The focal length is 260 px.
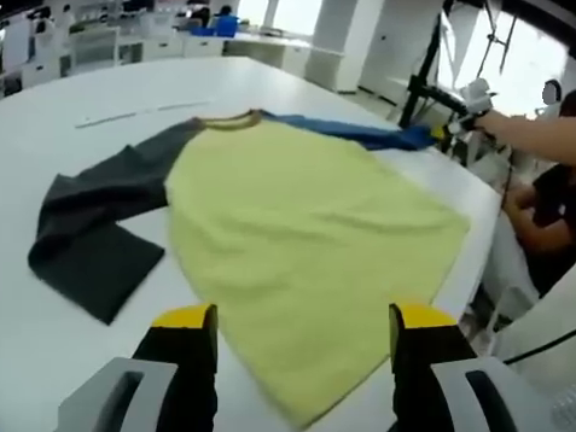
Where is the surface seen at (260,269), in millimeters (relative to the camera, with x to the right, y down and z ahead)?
(-24, 46, 215)

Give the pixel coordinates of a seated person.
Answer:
[558, 216]

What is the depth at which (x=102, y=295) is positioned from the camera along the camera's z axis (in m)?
0.16

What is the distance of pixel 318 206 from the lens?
11.46 inches

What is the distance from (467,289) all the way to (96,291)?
0.37 metres

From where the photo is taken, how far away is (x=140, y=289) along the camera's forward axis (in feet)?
0.58

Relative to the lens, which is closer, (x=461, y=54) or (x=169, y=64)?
(x=169, y=64)

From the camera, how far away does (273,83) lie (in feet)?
2.26

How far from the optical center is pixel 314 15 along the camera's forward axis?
3907mm

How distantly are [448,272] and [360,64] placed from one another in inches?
180.70

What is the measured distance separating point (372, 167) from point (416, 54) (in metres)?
4.56

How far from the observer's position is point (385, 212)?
12.02 inches

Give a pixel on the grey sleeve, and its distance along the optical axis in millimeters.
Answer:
(99, 222), 205 millimeters

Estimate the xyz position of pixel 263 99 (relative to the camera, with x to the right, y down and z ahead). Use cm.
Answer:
(-5.9, -27.1, 55.5)

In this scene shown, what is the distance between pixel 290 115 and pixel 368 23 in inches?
167.50

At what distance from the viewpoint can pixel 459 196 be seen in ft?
1.29

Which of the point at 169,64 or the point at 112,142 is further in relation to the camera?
the point at 169,64

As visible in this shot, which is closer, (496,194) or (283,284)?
(283,284)

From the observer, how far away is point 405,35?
11.069 feet

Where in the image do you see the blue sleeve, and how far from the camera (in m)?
[360,133], 0.469 m
